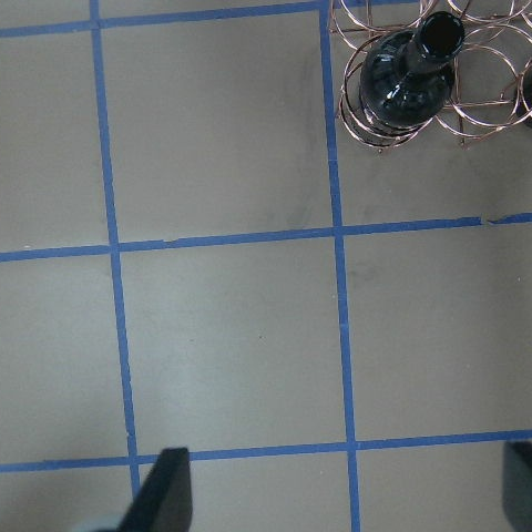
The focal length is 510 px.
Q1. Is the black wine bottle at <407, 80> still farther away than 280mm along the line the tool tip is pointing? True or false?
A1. False.

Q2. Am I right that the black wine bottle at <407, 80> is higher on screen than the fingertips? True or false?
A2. True.

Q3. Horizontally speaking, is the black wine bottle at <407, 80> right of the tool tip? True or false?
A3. True.

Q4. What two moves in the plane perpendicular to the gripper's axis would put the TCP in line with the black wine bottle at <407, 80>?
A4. 59mm to the right / 170mm up.

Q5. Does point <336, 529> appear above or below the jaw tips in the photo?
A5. Below.

